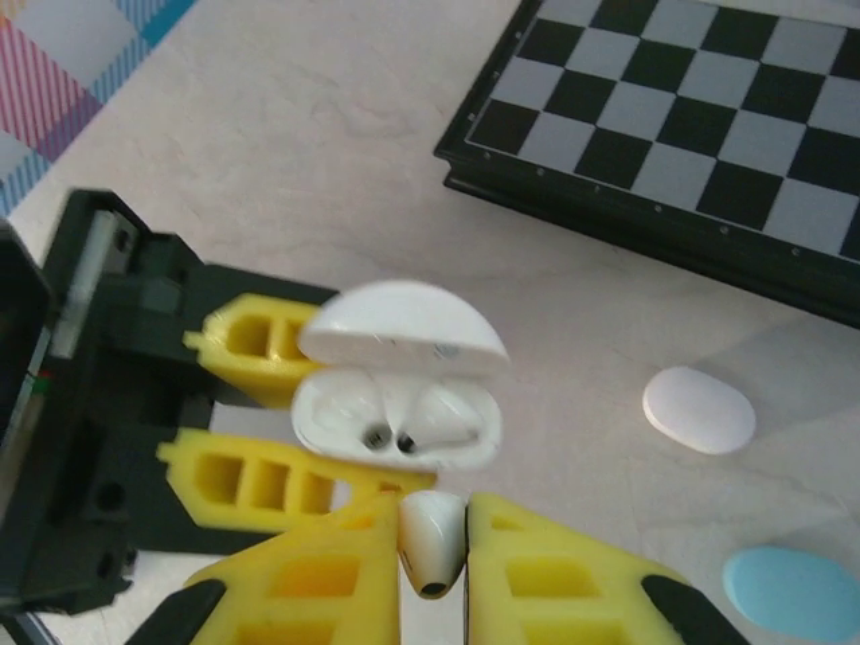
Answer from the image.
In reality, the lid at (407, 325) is 2.0 centimeters wide.
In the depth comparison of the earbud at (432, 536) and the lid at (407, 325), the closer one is the earbud.
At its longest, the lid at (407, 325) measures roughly 3.9 centimeters.
